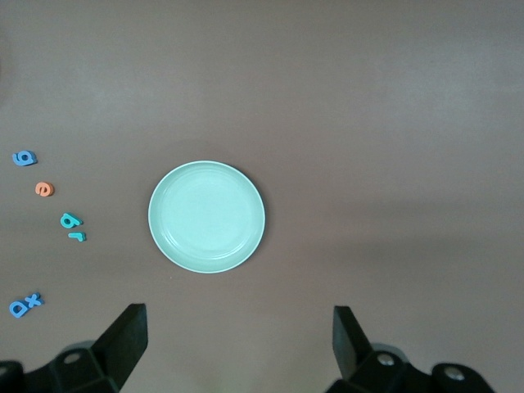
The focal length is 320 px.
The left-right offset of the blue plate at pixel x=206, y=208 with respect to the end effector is 8.6 centimeters left.
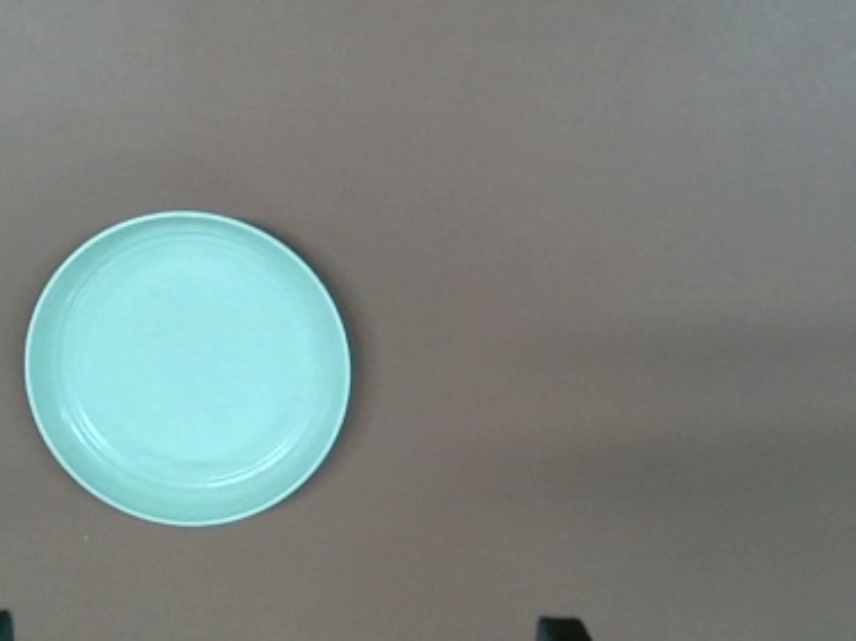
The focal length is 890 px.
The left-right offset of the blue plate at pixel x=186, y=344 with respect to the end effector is 8.3 centimeters left.
